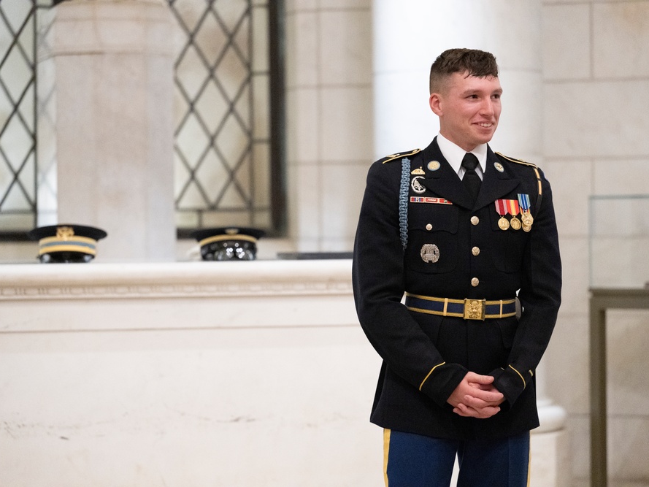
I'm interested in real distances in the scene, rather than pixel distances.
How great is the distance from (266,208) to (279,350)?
5.06m

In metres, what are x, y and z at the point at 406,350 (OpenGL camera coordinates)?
(0.21, -0.27, -5.04)

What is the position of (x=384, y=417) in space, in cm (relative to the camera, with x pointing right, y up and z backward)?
(16, -46, -521)

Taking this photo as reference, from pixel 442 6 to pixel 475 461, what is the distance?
5218 millimetres

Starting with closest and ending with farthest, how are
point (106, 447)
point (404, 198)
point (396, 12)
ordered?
1. point (404, 198)
2. point (106, 447)
3. point (396, 12)

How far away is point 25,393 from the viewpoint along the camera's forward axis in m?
8.75

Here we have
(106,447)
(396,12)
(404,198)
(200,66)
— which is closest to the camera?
(404,198)

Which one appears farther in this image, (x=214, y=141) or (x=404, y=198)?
(x=214, y=141)

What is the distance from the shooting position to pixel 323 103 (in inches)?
521

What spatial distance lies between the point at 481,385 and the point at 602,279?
5802 mm

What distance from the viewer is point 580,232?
12151mm

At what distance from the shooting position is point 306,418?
8.76m

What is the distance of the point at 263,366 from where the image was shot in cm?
877

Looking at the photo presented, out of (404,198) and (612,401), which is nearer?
(404,198)

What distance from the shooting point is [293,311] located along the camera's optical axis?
8.83 metres

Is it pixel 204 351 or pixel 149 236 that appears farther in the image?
pixel 149 236

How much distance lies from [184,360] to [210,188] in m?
5.14

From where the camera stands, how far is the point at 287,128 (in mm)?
13649

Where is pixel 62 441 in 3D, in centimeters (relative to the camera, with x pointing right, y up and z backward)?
(-116, -88, -873)

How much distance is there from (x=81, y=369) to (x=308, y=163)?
4.73 m

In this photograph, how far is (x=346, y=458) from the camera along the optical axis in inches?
345

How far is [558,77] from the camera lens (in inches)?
481

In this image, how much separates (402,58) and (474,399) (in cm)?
564
